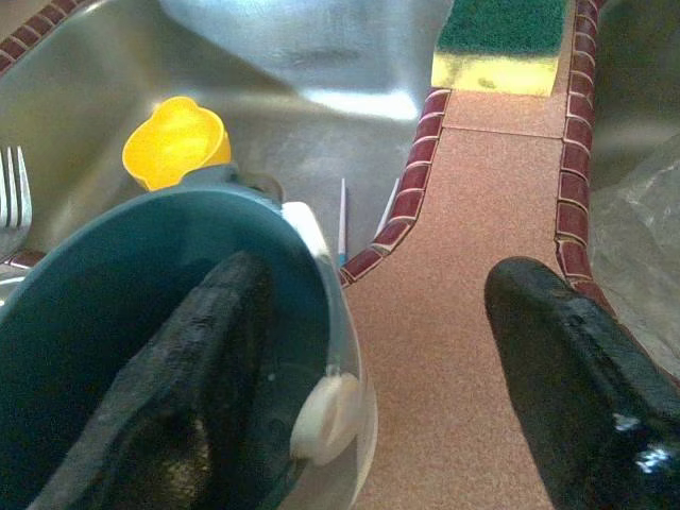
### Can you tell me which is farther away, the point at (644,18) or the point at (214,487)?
the point at (644,18)

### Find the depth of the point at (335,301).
8.2 cm

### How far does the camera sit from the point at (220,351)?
6.4 cm

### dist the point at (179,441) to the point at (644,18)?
40.3 cm

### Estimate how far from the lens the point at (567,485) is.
6.7 cm

